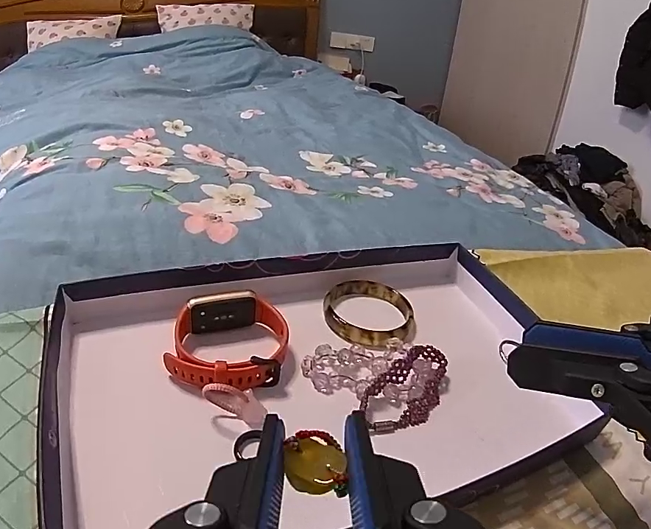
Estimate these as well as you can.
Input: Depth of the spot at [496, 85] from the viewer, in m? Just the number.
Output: 2.157
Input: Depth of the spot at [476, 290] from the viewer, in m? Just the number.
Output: 0.342
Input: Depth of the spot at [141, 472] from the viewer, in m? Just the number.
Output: 0.182
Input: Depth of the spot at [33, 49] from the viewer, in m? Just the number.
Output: 1.504
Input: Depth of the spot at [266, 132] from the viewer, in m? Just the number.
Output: 0.985
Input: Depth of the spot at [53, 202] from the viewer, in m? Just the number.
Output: 0.478
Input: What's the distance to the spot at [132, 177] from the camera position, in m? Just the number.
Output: 0.551
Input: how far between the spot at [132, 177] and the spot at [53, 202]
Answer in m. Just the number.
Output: 0.113
